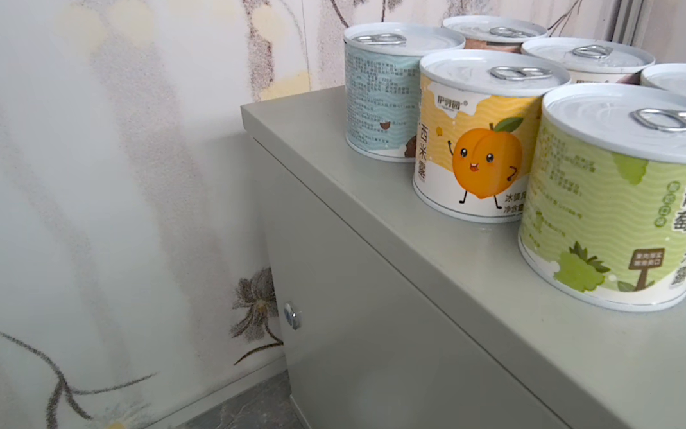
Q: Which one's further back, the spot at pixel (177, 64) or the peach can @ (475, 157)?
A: spot at pixel (177, 64)
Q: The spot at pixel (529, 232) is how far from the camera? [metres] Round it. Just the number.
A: 0.18
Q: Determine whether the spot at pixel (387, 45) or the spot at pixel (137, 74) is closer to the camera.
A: spot at pixel (387, 45)
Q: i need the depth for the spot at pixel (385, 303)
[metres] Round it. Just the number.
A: 0.23
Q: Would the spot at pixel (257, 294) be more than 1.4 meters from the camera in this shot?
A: No
